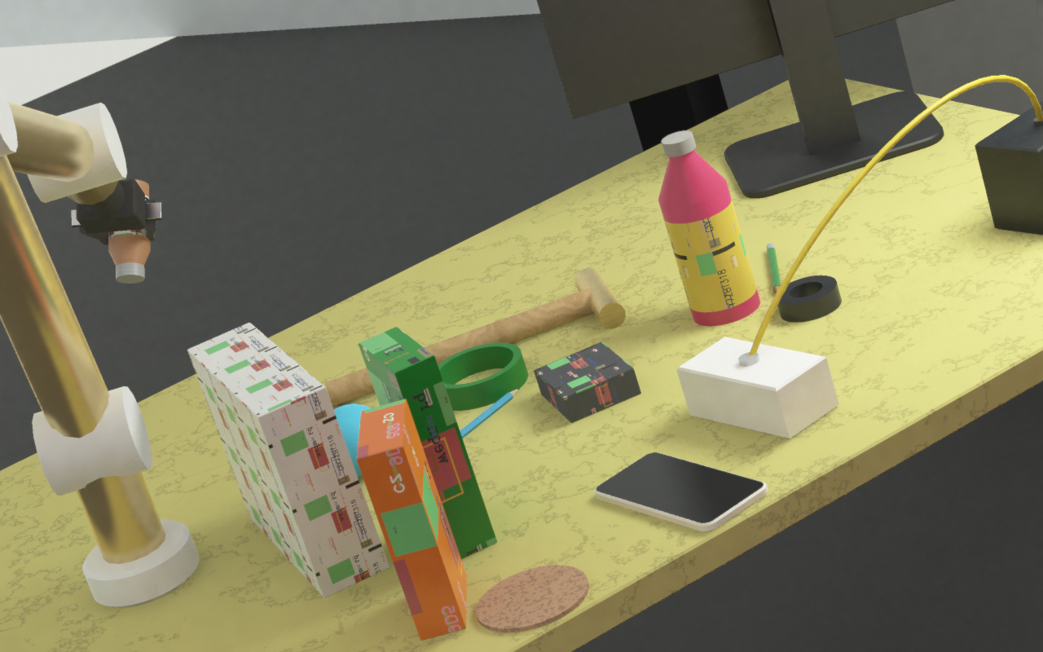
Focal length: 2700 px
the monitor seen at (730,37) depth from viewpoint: 2.83 m
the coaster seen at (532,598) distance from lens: 2.16 m
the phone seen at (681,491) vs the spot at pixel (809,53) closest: the phone seen at (681,491)
